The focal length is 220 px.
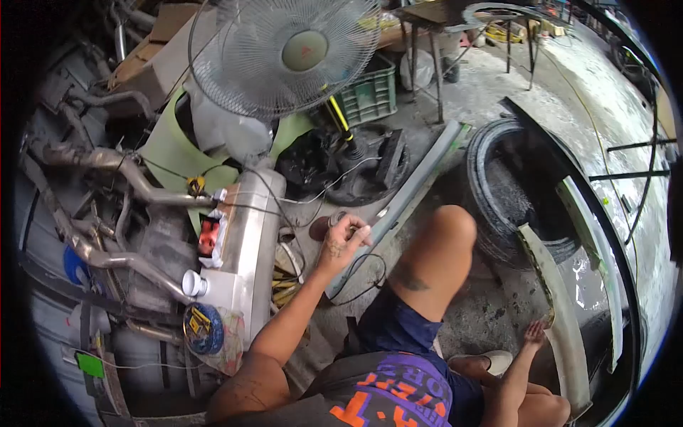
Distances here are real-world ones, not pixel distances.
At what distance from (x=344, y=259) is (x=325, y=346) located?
62.1cm

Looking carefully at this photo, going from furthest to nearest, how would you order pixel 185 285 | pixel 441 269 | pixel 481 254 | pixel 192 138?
pixel 192 138, pixel 481 254, pixel 185 285, pixel 441 269

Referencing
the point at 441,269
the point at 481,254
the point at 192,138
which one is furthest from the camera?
the point at 192,138

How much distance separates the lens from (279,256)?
3.318 feet

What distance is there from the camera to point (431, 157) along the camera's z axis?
0.88 metres

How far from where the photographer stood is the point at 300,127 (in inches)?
45.21

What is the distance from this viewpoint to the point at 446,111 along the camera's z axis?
1.05m

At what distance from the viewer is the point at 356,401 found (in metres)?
0.19

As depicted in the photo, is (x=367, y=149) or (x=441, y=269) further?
(x=367, y=149)

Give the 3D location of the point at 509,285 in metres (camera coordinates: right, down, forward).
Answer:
(0.604, 0.280, 0.643)

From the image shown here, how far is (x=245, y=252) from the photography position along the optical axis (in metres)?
0.73

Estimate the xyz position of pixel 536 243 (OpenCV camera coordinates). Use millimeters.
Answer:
(547, 91, 468)

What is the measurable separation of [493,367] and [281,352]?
68.6 centimetres

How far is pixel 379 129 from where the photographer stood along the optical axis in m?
1.09

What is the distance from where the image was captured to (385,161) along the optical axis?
92.8cm

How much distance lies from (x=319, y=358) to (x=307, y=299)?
0.61 m

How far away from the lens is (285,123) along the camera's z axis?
1117 millimetres

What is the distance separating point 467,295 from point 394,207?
456 mm

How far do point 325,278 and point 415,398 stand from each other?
0.28 metres

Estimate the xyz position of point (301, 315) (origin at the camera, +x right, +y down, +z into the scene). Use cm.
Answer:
(-9.8, 20.0, 38.4)

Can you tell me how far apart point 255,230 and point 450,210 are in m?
0.68

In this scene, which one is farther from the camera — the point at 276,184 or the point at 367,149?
the point at 367,149
